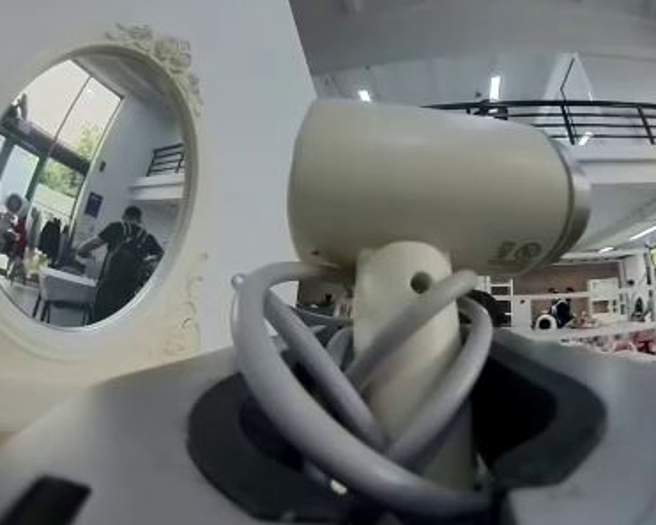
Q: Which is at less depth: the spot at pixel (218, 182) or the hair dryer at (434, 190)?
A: The hair dryer at (434, 190).
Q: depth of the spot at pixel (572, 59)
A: 234.6 cm.
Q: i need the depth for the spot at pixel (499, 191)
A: 8.2 cm.
